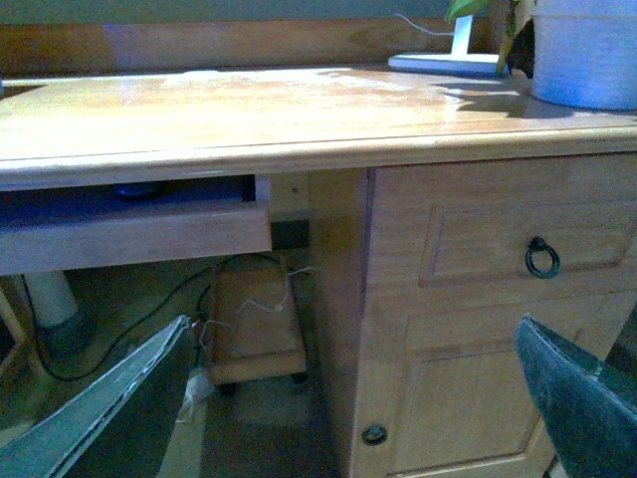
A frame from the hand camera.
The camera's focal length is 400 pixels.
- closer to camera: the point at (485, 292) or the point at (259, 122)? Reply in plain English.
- The point at (259, 122), by the look of it.
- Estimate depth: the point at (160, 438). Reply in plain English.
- Its depth is about 3 inches.
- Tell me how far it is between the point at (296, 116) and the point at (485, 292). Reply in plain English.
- Roughly 12 inches in a straight line.
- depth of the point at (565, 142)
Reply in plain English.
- That's 15 inches.
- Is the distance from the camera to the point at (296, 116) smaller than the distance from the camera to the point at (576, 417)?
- no
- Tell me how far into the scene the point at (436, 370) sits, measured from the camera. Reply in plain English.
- Approximately 22 inches.
